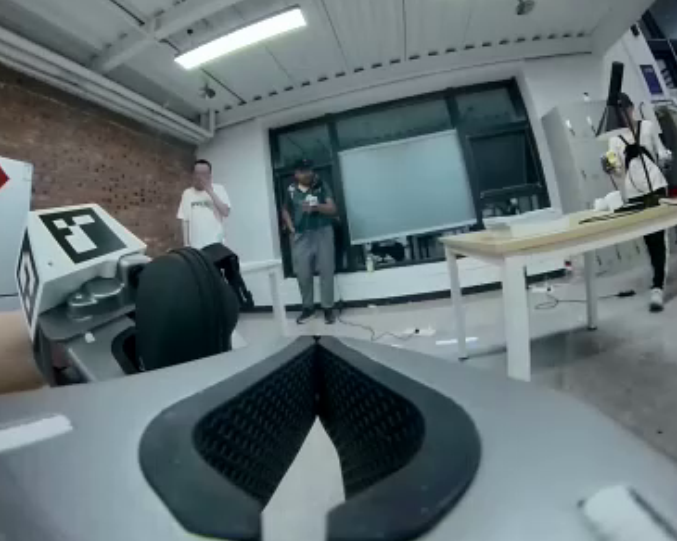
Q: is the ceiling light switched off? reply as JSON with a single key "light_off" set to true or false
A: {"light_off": false}
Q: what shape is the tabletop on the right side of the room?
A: The tabletop is rectangular.
Q: Tell me if the spot at pixel (186, 306) is farther away than the point at (407, 62). Answer yes or no.
A: no
Q: Find the distance between the point at (121, 60) and the camera. No need to be exact.
A: 1.8m, roughly.
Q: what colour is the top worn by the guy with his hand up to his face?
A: His top is white.
